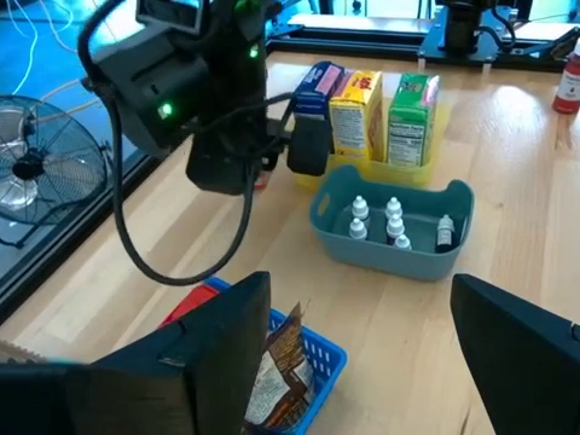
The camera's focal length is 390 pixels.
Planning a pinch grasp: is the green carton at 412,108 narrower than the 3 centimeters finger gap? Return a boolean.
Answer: False
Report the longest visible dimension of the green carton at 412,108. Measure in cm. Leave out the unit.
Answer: 9.7
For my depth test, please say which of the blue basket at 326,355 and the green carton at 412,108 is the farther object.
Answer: green carton
